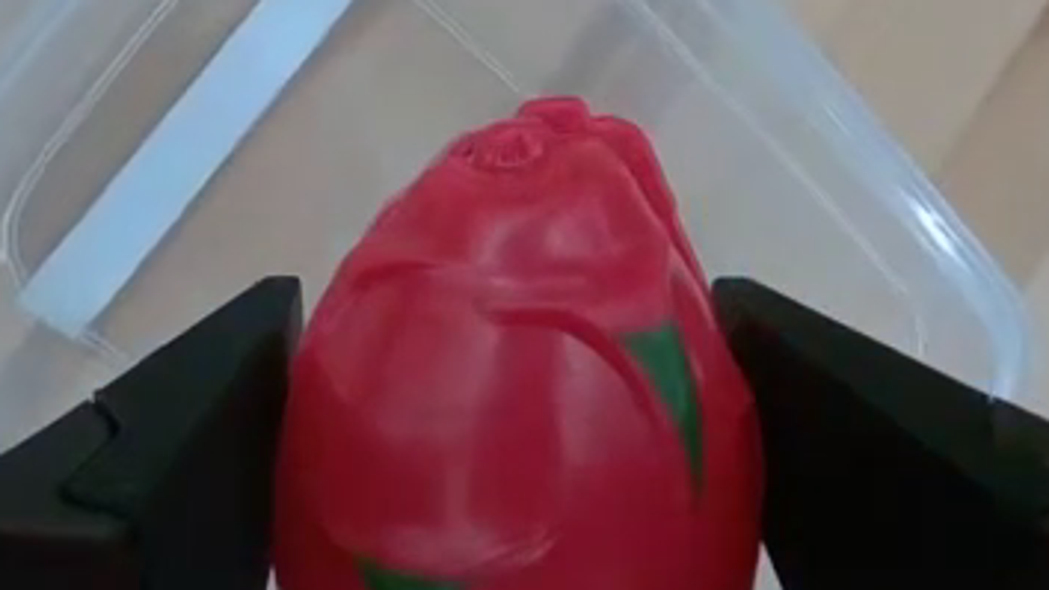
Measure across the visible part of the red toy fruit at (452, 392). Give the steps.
Physical size ≈ 4.2 cm
Opposite edges: (291, 392), (748, 392)
Size in the image = 748 - 291 = 457 px
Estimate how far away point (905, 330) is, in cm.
22.5
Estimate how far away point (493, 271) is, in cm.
8.1
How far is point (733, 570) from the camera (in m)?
0.082
